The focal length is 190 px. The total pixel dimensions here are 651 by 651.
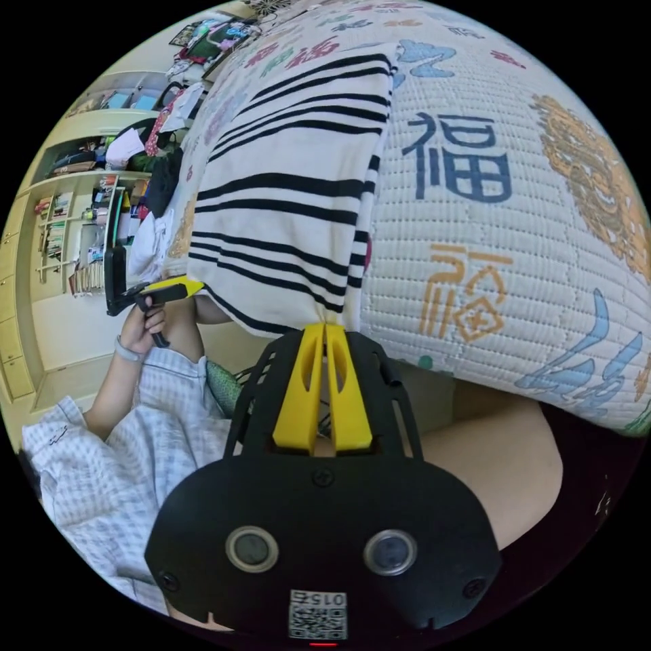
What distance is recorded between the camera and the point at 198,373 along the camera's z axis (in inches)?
12.28

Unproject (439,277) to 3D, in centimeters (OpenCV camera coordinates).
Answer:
(7.0, -3.3, 10.2)

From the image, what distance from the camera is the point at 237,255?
7.24 inches

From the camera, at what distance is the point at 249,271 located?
18.1 cm

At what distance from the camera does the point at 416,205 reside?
0.099 meters

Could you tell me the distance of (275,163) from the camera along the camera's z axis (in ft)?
0.405

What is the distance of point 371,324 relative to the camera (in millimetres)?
147

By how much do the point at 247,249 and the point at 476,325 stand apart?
8.05 inches

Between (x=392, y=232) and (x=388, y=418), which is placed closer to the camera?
(x=388, y=418)

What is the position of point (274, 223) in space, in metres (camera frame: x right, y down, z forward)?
(-0.044, -0.093, 0.145)

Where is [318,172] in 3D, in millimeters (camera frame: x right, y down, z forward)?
(-6, -118, 112)

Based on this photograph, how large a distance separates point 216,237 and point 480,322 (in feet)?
0.908

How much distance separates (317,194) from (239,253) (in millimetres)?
108

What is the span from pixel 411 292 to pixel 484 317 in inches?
1.98

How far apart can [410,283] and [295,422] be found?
4.14 inches

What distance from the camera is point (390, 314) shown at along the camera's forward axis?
0.132 m

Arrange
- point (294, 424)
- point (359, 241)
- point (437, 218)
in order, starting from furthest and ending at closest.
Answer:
point (359, 241)
point (437, 218)
point (294, 424)

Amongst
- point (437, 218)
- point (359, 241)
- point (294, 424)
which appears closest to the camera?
point (294, 424)

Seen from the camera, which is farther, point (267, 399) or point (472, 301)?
point (472, 301)

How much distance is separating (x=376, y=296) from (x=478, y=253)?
7.5 cm

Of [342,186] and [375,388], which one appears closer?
[375,388]

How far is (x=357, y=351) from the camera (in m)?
0.096

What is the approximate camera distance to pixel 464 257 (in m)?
0.090
